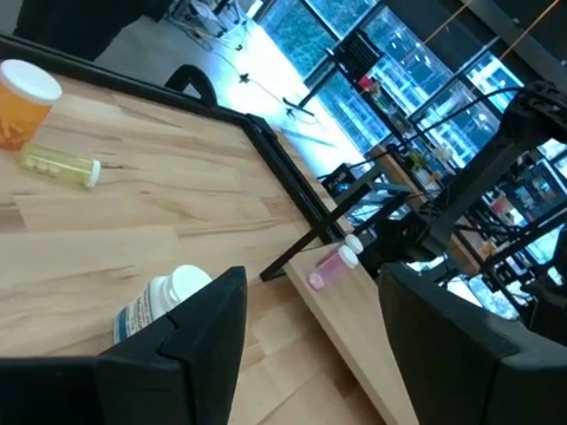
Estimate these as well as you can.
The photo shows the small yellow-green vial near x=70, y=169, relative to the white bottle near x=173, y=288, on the left.
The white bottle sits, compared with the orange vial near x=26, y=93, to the right in the photo.
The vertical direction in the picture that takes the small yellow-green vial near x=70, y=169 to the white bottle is down.
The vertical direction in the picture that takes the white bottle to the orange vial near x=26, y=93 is up.
